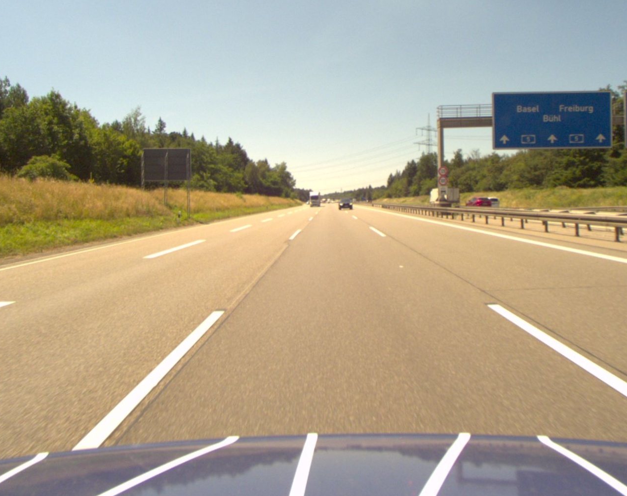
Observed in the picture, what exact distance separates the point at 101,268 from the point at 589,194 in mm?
59318

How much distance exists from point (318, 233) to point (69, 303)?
14.4 m

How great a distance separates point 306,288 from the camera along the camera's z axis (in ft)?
28.1

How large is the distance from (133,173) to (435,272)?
60.5 meters

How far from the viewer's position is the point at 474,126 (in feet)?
116

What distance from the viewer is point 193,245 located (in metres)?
18.3

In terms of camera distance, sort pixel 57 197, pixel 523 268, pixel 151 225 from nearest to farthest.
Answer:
pixel 523 268
pixel 57 197
pixel 151 225

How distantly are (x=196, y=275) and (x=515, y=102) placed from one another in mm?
32671

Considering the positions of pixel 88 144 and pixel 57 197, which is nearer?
pixel 57 197

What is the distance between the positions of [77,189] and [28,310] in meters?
20.2

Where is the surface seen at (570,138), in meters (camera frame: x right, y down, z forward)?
(20.24, -8.64, 34.63)

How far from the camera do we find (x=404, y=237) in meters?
18.2

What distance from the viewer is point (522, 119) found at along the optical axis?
3461 cm

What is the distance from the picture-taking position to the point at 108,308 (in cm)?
753

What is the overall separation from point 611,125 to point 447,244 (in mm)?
28759

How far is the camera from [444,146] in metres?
35.3

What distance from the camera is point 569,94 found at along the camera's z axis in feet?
113

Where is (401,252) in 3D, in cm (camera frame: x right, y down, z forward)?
(262, 7, 1345)

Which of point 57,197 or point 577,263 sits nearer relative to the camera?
point 577,263

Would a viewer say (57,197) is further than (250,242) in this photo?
Yes

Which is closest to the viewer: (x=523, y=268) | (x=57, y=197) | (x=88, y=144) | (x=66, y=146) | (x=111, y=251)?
(x=523, y=268)

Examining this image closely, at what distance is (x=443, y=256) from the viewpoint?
39.6ft

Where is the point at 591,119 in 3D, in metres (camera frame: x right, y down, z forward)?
(21.85, -10.11, 34.47)
